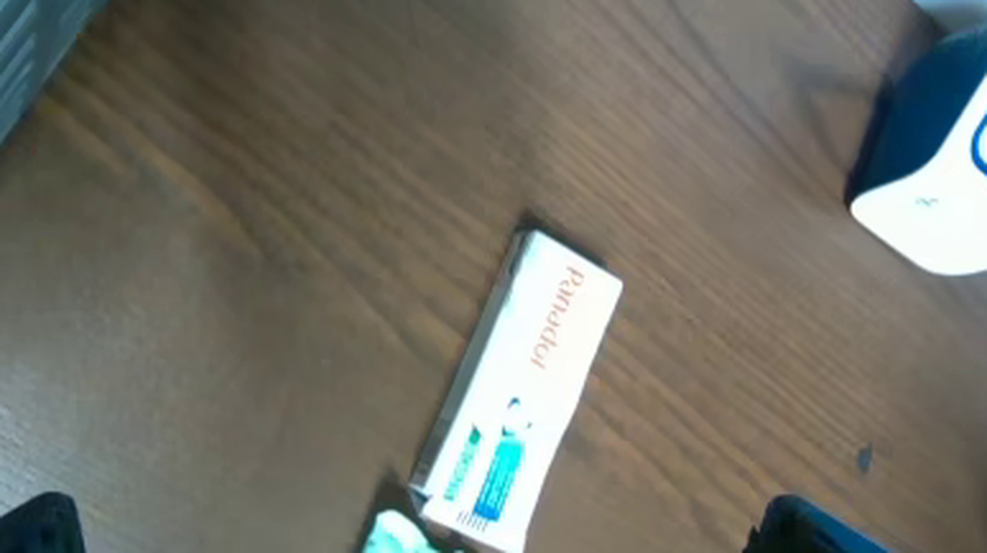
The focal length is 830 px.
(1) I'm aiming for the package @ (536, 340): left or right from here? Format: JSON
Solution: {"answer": "right"}
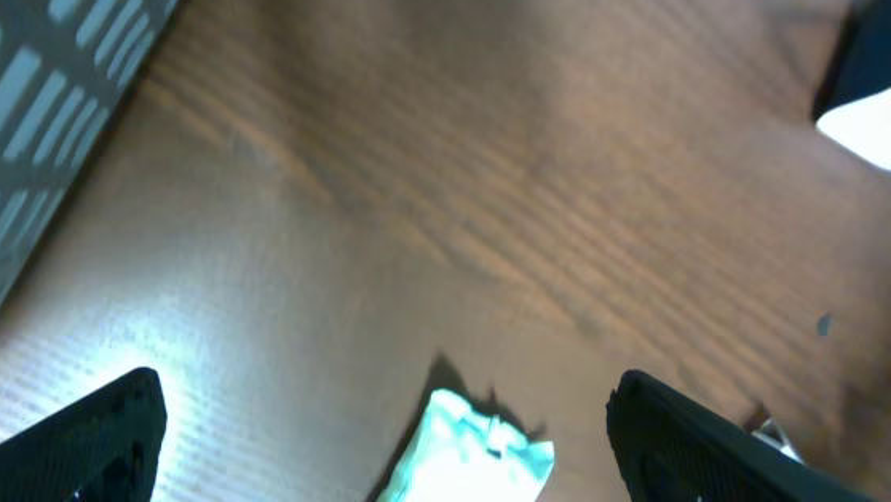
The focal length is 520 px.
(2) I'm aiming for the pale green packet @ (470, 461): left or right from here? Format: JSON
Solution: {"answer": "right"}
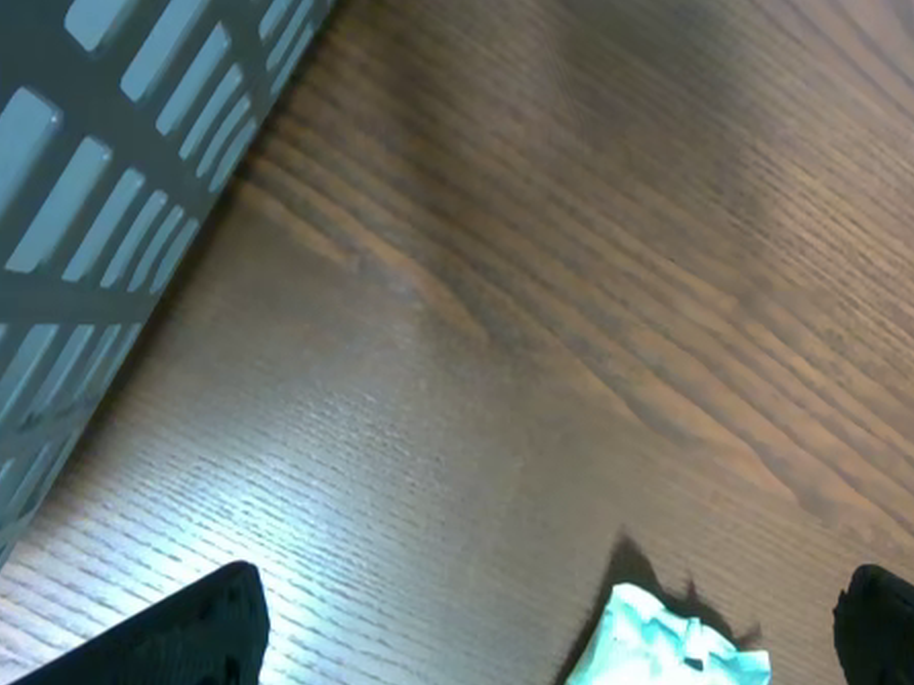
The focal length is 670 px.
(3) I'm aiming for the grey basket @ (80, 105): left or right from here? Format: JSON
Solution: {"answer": "left"}
